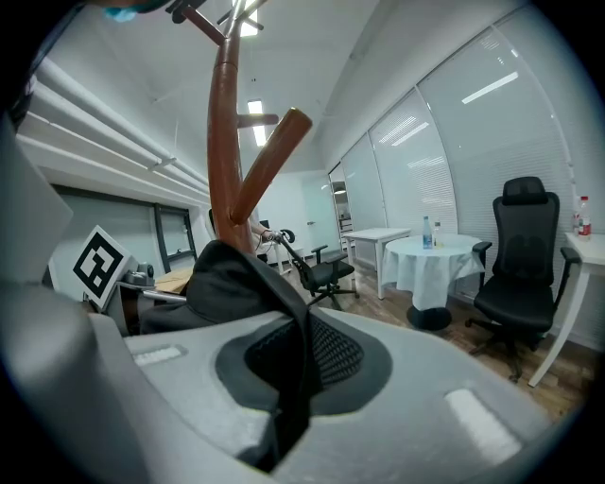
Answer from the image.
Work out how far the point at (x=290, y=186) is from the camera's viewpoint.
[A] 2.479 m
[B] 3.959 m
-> [B]
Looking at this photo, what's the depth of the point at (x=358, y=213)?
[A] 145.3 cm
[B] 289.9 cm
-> [B]
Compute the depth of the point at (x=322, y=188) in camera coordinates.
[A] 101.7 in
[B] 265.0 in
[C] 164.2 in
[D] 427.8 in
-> [C]
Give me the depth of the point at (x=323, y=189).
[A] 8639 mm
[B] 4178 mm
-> [B]
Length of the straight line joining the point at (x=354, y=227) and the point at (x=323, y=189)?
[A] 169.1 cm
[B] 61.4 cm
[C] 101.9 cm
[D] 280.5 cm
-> [A]
